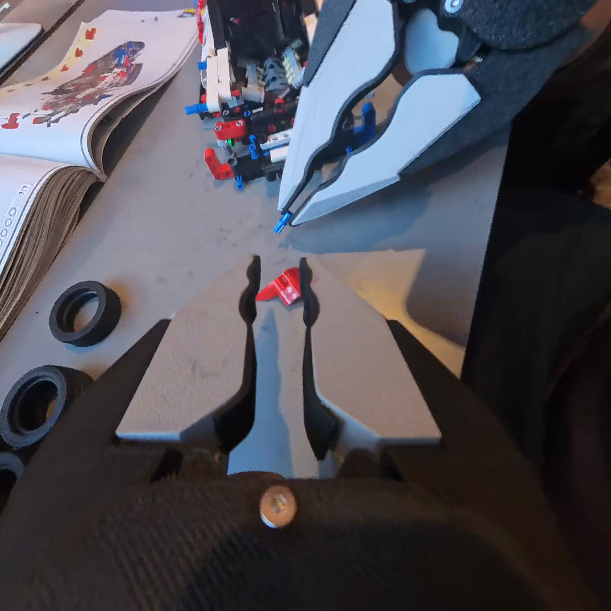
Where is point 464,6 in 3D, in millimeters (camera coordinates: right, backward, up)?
(57, -112, 109)

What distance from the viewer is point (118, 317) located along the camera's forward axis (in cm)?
19.7

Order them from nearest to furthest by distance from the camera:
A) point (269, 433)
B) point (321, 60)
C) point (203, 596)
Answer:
point (203, 596) < point (321, 60) < point (269, 433)

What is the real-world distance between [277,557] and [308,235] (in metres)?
0.173

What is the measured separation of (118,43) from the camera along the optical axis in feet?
1.125

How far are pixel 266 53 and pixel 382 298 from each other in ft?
0.666

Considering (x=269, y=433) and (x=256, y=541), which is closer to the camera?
(x=256, y=541)

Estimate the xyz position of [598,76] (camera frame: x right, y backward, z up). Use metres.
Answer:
(0.181, -0.202, 0.144)

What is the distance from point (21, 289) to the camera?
0.211 metres

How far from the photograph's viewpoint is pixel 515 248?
0.854ft

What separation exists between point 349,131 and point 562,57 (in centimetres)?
11.1

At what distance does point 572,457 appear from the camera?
18.6 cm

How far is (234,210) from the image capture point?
0.217 meters

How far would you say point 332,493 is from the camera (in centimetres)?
5.4

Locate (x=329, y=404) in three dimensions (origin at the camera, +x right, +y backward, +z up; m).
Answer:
(0.005, -0.072, -0.022)

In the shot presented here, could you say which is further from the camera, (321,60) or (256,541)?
(321,60)

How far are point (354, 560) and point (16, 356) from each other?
0.256 metres

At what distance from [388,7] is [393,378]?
0.463 ft

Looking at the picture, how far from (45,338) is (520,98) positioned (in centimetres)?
29.2

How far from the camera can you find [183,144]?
0.254m

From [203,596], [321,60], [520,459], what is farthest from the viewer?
[321,60]

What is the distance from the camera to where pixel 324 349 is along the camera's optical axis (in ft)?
0.281
